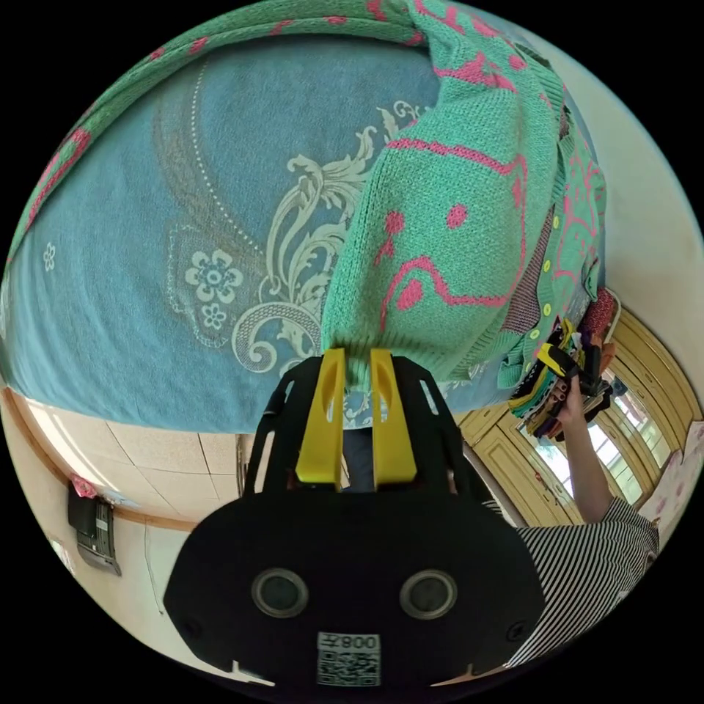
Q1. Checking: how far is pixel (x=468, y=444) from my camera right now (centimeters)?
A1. ~184.0 centimeters

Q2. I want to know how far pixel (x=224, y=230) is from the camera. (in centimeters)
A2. ~8.9 centimeters

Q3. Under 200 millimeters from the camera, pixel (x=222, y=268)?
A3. Yes

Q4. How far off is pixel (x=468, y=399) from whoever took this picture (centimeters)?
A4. ~39.6 centimeters

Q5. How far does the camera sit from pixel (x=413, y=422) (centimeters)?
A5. ~7.9 centimeters

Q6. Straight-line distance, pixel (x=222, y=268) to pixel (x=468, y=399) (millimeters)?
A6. ~456 millimeters

